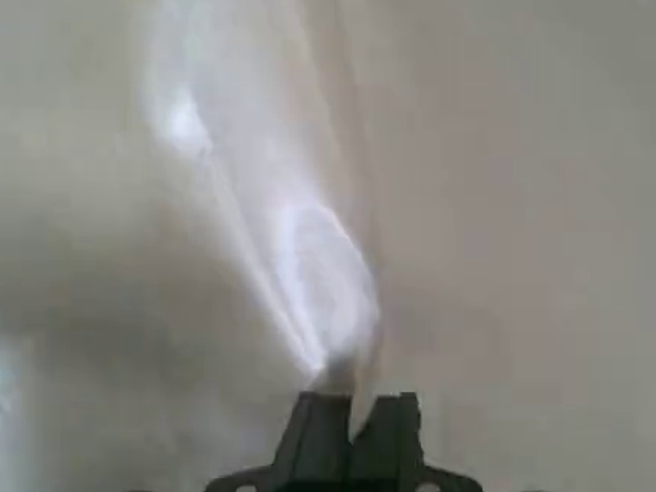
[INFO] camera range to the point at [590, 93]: 21.8 cm
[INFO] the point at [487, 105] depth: 21.2 cm
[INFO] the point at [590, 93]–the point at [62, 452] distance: 22.5 cm
